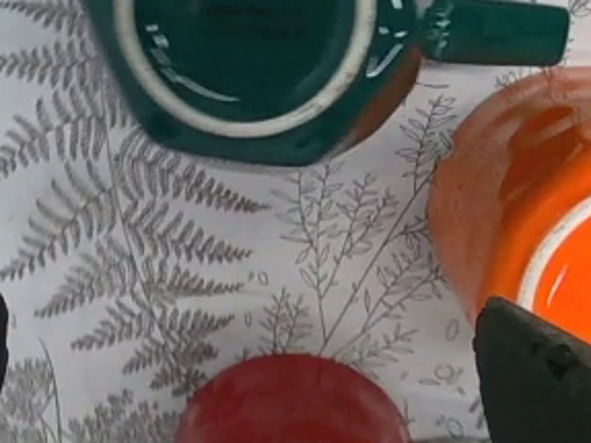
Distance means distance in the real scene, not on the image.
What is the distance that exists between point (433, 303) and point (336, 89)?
15.0 cm

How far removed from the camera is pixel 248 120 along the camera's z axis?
149 millimetres

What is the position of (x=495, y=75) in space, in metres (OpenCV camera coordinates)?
(0.063, -0.046, 0.257)

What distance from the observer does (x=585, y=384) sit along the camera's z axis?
105 mm

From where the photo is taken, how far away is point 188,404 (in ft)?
0.98

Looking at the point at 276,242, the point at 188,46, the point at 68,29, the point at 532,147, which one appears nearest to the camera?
the point at 188,46

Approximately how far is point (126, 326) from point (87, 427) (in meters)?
0.05

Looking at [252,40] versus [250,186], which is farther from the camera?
[250,186]

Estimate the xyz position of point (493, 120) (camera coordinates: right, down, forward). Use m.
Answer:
(0.058, -0.030, 0.241)

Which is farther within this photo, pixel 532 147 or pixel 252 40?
pixel 532 147

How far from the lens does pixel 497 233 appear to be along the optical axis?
0.19 metres

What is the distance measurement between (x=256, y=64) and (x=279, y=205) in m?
0.13

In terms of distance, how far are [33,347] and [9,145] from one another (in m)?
0.08

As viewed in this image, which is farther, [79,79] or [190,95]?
[79,79]

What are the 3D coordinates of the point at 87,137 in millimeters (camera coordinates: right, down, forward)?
(-71, -29, 268)

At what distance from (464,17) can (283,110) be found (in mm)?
50

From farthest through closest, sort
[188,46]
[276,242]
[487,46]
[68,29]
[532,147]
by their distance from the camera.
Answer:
[276,242], [68,29], [532,147], [487,46], [188,46]

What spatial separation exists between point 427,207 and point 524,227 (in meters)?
0.09

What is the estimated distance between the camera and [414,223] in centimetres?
27.4

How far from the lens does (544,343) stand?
0.12 m

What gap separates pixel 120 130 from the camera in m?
0.27

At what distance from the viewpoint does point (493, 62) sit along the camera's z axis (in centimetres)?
18.6

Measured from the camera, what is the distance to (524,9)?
0.607 ft
